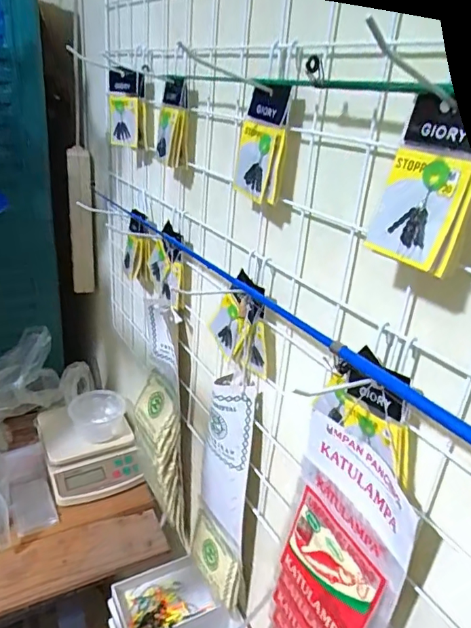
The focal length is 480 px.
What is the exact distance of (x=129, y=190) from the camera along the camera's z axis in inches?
28.55

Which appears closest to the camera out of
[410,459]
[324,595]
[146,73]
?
[410,459]

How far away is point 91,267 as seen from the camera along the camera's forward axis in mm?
905

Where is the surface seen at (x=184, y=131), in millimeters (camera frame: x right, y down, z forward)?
(-53, -192, 506)

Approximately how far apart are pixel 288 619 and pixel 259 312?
30.4 centimetres

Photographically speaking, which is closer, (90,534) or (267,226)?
(267,226)

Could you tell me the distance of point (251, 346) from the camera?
1.583 ft

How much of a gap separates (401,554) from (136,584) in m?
0.465

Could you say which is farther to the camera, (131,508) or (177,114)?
(131,508)

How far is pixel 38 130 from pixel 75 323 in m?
0.392

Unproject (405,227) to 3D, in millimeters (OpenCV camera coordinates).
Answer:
(97, -50, 277)

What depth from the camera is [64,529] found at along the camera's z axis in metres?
0.746

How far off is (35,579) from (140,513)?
172 mm

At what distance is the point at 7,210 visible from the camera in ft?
2.849

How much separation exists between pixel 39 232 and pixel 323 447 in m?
0.697

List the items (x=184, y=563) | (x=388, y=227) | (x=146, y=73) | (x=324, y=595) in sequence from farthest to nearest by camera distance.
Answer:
(x=184, y=563)
(x=146, y=73)
(x=324, y=595)
(x=388, y=227)

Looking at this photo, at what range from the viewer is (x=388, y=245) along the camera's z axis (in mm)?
285

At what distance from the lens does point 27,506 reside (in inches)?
30.27

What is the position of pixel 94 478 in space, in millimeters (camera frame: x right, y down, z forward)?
(-232, 272, 798)

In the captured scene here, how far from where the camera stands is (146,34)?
542 millimetres

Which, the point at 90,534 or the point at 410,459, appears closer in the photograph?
the point at 410,459

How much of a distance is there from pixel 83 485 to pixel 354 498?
55.2 cm

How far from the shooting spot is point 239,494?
0.537 metres
